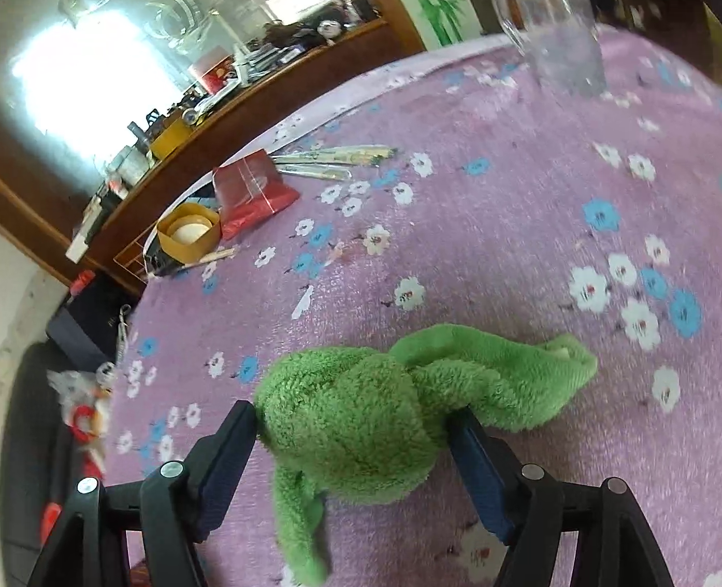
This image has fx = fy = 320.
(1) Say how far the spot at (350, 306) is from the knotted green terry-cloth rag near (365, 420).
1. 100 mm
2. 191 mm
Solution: 1
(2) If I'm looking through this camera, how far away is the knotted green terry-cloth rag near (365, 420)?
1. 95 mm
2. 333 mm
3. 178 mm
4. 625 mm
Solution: 1
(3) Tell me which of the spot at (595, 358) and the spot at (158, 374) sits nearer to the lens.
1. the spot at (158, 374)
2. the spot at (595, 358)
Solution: 2
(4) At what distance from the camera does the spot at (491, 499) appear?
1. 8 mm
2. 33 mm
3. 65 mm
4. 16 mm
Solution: 3
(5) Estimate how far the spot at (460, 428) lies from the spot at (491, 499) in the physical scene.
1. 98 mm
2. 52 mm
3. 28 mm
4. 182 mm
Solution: 3
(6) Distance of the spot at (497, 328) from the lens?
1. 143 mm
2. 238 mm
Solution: 1
